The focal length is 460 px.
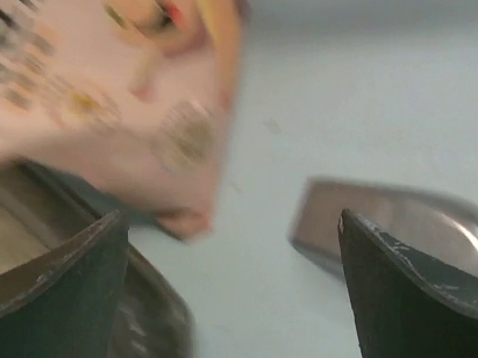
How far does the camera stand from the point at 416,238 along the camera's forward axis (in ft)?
0.909

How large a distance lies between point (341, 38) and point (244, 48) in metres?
0.082

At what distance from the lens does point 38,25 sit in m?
0.242

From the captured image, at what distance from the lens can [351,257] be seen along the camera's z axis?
0.138 meters

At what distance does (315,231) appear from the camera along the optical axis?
0.320 metres

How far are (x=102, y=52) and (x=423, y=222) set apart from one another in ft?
0.719

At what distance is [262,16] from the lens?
0.391 m

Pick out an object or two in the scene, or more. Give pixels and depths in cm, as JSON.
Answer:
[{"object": "scoop", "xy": [410, 223], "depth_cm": 28.2}, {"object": "bag", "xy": [38, 26], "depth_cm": 24.2}]

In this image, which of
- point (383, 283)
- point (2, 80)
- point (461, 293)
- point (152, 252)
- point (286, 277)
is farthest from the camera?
point (152, 252)

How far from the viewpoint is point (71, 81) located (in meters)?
0.253

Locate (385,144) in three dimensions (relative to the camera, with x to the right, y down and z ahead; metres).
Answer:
(0.108, -0.025, 0.332)

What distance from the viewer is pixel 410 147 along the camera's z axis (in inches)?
12.85

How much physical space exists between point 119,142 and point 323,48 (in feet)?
0.621

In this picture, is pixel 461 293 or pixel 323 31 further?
pixel 323 31

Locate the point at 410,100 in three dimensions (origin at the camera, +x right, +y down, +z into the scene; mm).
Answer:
(127, -59, 334)

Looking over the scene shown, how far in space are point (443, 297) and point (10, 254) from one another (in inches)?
16.02

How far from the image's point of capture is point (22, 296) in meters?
0.080

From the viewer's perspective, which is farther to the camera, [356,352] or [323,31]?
[323,31]
